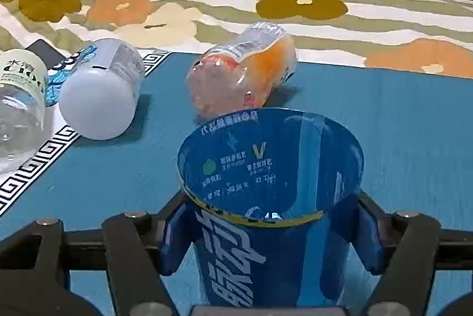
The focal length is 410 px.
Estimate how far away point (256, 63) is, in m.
0.296
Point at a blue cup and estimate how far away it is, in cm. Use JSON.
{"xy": [269, 181], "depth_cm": 15.4}
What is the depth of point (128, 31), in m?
1.070
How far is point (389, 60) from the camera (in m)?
0.844
